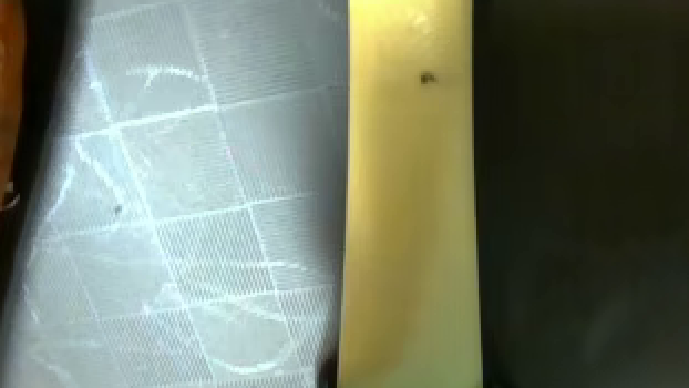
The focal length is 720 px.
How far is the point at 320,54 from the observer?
0.08 metres

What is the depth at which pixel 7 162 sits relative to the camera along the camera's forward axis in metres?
0.08

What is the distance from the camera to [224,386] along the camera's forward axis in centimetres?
10.1

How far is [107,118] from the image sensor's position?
8.6 centimetres

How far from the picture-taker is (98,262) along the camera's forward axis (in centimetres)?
9.5

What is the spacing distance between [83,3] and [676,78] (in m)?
0.07

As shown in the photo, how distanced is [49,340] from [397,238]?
0.05m

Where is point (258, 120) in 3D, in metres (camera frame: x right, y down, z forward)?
(-0.010, -0.008, 0.084)

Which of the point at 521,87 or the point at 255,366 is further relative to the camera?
the point at 255,366

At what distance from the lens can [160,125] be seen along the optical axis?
3.38 inches

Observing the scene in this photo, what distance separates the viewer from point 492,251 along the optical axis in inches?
3.41

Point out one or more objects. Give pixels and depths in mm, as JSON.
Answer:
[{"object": "pale yellow spoon", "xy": [408, 125], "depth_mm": 78}]

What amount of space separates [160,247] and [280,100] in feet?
0.08

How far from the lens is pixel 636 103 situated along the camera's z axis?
77 mm

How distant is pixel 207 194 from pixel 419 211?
26mm

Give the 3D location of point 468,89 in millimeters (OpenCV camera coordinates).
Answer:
(13, -11, 76)
